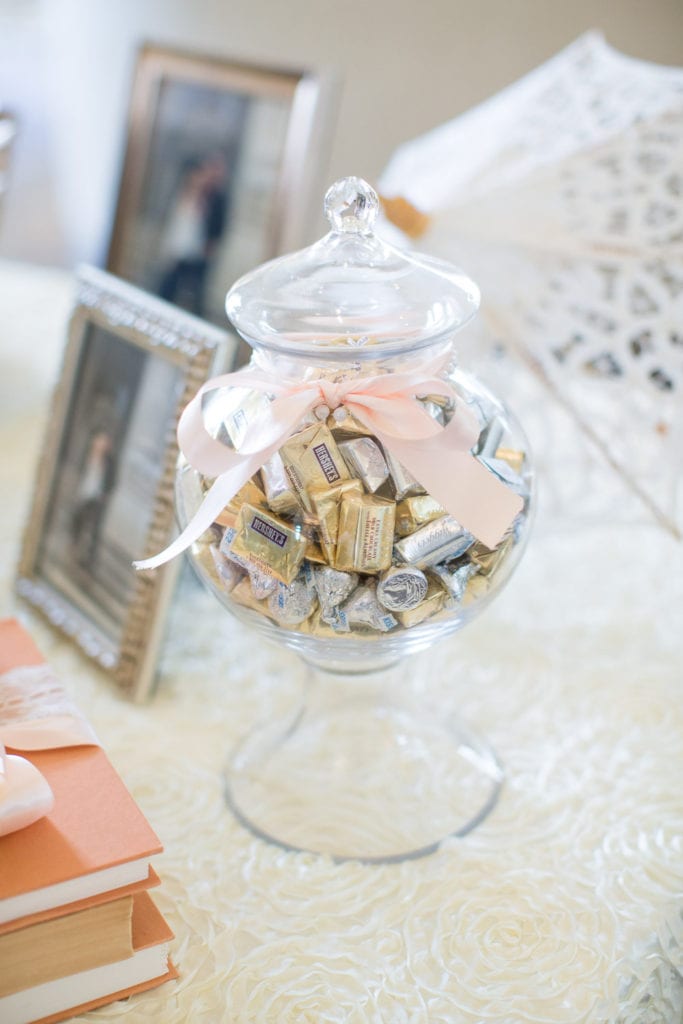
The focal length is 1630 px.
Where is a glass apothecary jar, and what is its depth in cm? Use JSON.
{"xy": [355, 531], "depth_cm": 64.9}
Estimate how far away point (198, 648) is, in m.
0.870
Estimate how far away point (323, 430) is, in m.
0.656
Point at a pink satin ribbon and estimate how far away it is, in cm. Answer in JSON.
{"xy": [379, 417], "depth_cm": 65.1}
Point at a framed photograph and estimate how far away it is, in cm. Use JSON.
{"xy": [115, 473], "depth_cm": 85.3}
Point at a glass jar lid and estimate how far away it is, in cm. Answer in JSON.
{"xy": [350, 291], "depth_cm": 67.2}
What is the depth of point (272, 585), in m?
0.668
